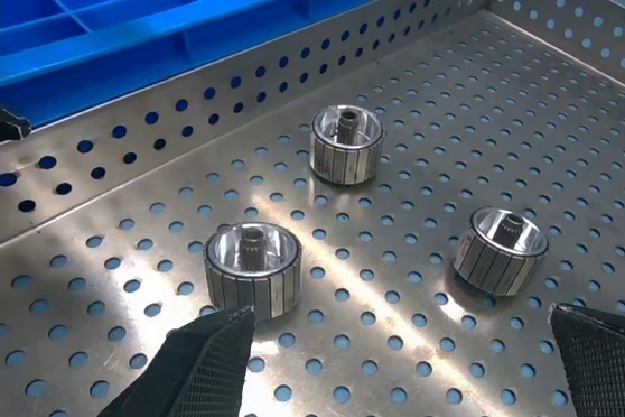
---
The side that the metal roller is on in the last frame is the right.
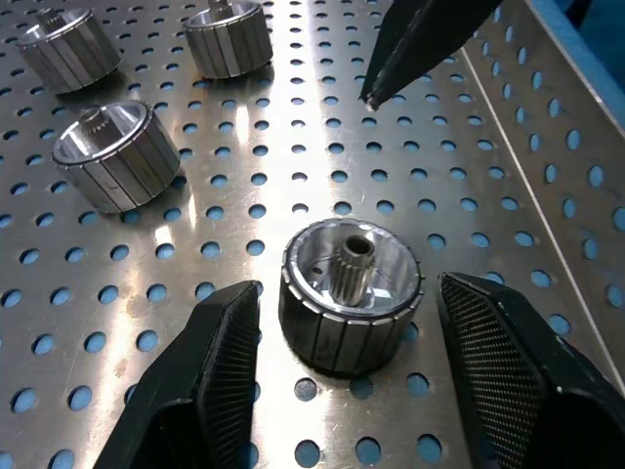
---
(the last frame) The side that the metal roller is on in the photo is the left.
